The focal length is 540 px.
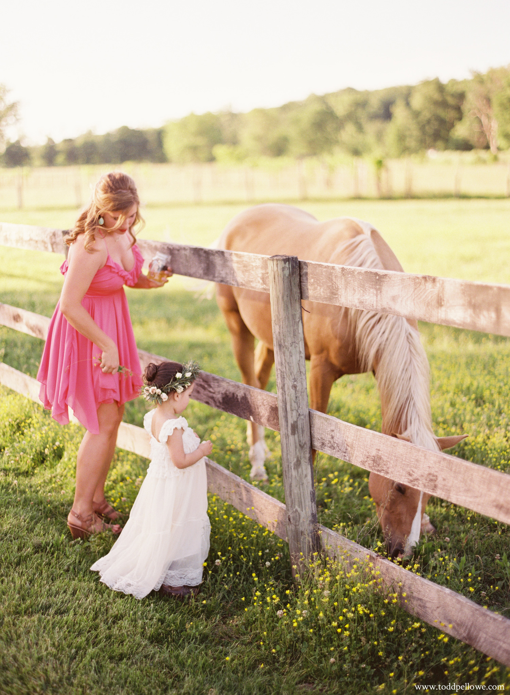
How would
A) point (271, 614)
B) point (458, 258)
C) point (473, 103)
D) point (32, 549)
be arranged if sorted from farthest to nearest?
point (473, 103), point (458, 258), point (32, 549), point (271, 614)

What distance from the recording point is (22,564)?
2709 millimetres

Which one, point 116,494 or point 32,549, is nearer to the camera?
point 32,549

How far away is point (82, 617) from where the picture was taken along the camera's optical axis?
2.38 m

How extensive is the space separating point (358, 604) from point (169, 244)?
2166mm

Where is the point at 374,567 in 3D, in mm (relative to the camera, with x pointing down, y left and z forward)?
(972, -530, 2383)

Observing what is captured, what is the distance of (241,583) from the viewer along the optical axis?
2.70m

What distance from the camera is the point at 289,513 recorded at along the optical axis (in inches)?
104

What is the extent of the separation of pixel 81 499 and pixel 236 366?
3.57m

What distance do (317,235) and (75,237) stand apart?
5.92 feet

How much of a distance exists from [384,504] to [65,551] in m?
1.71

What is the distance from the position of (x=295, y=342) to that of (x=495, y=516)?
107cm

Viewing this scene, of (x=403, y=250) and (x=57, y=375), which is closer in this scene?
(x=57, y=375)

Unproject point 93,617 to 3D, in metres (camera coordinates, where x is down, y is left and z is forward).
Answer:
(1.21, 0.72, 2.42)

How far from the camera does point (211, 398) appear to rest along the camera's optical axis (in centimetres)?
302

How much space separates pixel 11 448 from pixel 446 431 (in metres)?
3.32

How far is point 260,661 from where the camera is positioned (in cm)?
227

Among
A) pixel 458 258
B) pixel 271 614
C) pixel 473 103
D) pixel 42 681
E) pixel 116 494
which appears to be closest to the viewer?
pixel 42 681

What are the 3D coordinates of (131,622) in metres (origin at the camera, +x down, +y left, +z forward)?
(1.22, 0.55, 2.39)

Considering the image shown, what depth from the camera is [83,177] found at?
35.0 metres

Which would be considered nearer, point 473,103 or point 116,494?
point 116,494

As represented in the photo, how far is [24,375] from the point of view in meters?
4.32

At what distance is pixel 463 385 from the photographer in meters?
5.21
